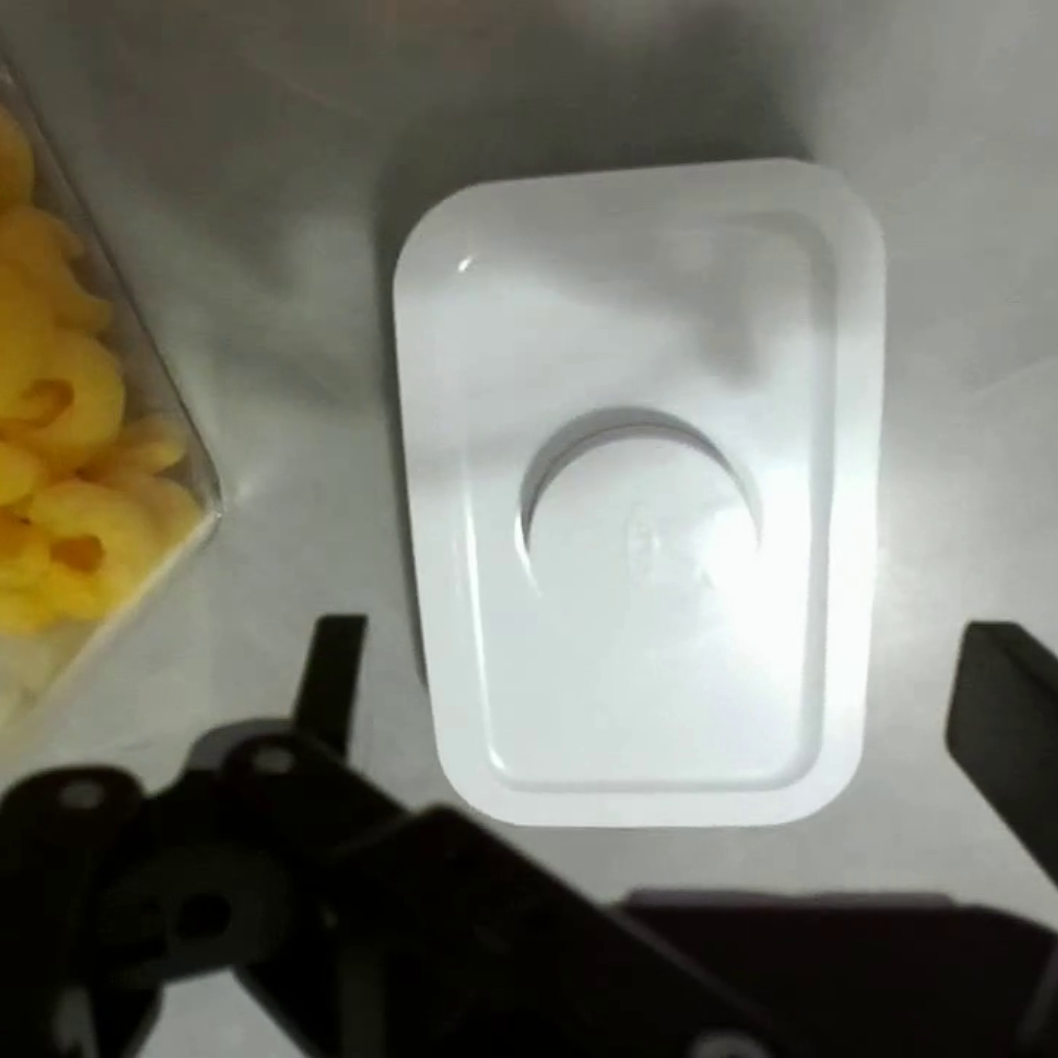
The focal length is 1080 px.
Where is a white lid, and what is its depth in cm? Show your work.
Pixel: (642, 707)
Endpoints: (634, 171), (663, 827)
Size in the image = √((663 - 634)² + (827 - 171)²) = 657 px
Actual size ≈ 18.0 cm
Depth = focal length × actual size / size in the image = 1080 × 18.0 / 657 = 29.6 cm
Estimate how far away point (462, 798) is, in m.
0.323
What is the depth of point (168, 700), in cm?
32.2
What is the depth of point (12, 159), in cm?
25.2
